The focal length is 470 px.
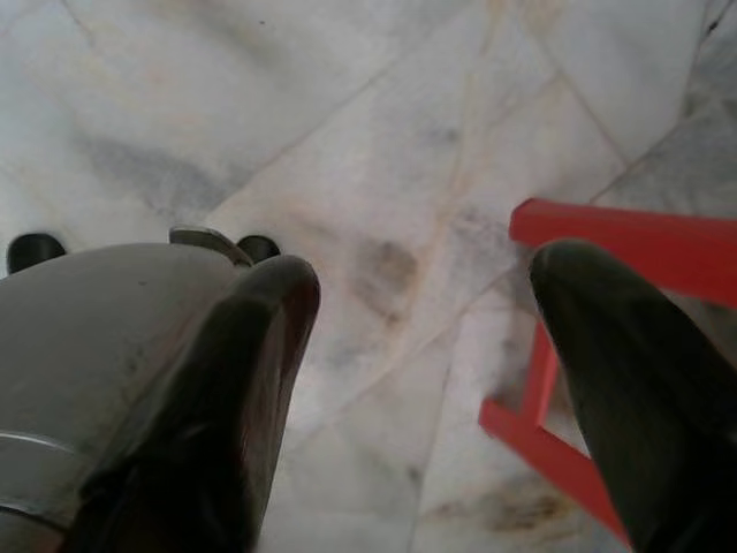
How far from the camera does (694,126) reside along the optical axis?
65.3 cm

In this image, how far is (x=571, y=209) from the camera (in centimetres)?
54.4

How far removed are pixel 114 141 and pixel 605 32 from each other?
649 millimetres

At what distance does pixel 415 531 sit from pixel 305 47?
69.8cm

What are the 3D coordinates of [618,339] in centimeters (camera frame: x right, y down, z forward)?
(3.7, 1.0, 7.0)

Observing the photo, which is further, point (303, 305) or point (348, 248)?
point (348, 248)

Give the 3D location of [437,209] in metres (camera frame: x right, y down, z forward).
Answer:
(0.090, -0.084, 0.628)

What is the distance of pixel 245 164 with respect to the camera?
59.6 cm

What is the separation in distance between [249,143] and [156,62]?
0.477 feet

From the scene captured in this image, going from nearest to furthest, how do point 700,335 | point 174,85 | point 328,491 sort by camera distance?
point 700,335 < point 174,85 < point 328,491

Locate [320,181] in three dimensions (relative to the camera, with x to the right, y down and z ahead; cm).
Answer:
(-6.3, -11.7, 60.8)

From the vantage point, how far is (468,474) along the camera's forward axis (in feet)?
2.27

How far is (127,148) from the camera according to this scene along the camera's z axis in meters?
0.58

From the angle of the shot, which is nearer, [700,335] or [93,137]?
[700,335]

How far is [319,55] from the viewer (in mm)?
586

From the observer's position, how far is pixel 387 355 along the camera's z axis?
65.5 cm

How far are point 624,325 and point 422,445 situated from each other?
66.1 cm

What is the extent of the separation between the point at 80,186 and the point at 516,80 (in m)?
0.57

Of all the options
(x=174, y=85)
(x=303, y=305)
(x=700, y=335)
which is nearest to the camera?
(x=700, y=335)

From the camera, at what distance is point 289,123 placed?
23.38 inches

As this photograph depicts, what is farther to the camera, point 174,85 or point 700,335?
point 174,85

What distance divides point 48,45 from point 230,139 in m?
0.24

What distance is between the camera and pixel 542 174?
2.083 ft
